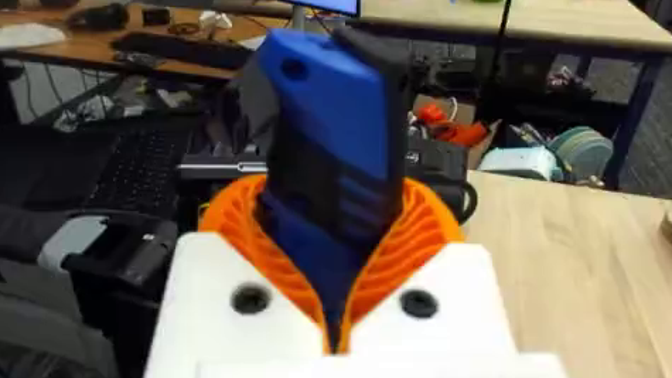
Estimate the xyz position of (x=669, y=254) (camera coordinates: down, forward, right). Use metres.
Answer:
(0.097, 0.805, 0.503)

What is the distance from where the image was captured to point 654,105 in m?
4.567

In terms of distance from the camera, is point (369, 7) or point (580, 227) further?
point (369, 7)

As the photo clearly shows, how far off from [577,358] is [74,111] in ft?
10.852

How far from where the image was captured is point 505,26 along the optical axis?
2295 millimetres

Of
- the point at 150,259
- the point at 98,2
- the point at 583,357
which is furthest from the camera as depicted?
the point at 98,2

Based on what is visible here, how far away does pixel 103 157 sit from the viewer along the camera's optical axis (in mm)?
888

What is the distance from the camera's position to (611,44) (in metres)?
2.437

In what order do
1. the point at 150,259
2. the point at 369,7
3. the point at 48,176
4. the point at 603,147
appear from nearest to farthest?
the point at 150,259 < the point at 48,176 < the point at 603,147 < the point at 369,7

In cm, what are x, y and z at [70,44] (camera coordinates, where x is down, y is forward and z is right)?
(-49.0, 170.2, -90.3)

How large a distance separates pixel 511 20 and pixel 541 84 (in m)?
0.593

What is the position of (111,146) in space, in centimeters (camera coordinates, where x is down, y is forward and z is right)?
(-7.7, 92.2, -40.8)

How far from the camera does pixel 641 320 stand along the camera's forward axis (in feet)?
2.253

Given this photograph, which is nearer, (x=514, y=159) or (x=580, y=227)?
(x=580, y=227)

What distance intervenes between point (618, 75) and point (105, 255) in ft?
16.219

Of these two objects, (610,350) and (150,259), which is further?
(610,350)

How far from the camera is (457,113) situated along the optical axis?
4.506 feet

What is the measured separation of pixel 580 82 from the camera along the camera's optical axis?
3.144m

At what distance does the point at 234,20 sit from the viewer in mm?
2111

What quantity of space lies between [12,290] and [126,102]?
3301mm

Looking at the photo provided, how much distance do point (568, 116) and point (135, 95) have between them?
2.717 meters

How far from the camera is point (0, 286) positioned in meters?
0.400

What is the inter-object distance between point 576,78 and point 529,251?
9.217 ft
